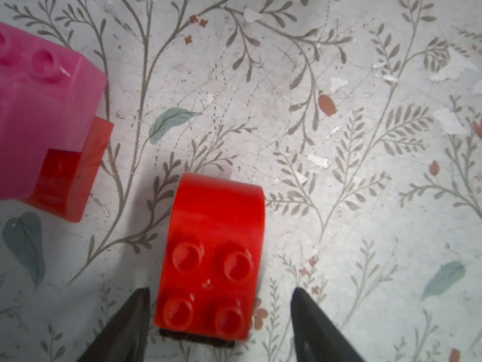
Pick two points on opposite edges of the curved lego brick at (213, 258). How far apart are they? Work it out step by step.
Physical size ≈ 3.2 cm
Opposite edges: (165, 250), (259, 266)
Size in the image = √((259 - 165)² + (266 - 250)²) = 95 px
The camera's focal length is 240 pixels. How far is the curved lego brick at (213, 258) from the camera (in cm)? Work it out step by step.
Depth = focal length × physical size / size in the image = 240 × 3.2 / 95 = 8.1 cm
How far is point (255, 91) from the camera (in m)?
0.118
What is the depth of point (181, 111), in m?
0.117
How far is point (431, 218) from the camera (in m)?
0.118
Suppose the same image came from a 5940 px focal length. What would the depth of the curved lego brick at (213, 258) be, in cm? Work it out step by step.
Depth = focal length × physical size / size in the image = 5940 × 3.2 / 95 = 200.1 cm
